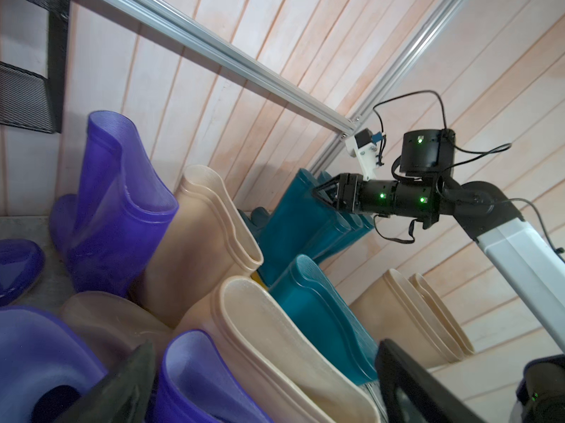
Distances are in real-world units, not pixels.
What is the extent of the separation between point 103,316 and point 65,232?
6.73 inches

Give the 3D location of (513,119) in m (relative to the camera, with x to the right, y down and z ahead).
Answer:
(0.519, -0.195, 0.581)

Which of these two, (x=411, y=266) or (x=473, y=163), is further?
(x=411, y=266)

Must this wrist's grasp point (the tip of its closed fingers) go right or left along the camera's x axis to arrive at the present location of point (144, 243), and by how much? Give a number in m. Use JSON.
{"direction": "left", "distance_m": 0.138}

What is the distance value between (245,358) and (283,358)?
0.128ft

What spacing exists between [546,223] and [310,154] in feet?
1.875

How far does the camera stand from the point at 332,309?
11.40 inches

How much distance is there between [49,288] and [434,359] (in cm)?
62.4

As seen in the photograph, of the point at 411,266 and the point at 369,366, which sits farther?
the point at 411,266

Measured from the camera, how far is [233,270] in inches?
10.64

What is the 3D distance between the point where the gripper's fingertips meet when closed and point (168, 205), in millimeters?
183

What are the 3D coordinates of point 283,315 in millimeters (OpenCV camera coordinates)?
(0, 72, 174)

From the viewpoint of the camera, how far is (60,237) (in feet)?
1.153

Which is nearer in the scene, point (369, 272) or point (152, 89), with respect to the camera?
point (152, 89)

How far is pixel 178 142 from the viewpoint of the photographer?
48.4 centimetres

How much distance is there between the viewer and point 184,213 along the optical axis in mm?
294

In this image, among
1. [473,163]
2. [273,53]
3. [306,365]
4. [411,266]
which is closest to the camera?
[306,365]

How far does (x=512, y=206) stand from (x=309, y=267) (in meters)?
0.262

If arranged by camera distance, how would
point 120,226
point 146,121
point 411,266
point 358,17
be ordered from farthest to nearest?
point 411,266
point 358,17
point 146,121
point 120,226

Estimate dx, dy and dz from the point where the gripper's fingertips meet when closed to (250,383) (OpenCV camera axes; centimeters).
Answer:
(-1.5, 5.6, 6.2)

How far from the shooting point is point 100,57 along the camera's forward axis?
325mm

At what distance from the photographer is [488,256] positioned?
0.337 metres

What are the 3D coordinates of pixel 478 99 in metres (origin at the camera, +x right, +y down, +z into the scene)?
(0.470, -0.253, 0.615)

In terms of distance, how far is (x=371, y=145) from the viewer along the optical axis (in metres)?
0.435

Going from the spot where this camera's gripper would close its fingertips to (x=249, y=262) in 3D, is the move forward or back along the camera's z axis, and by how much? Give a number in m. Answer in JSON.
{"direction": "forward", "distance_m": 0.168}

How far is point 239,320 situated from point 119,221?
0.499ft

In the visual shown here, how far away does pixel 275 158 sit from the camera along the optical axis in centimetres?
70.4
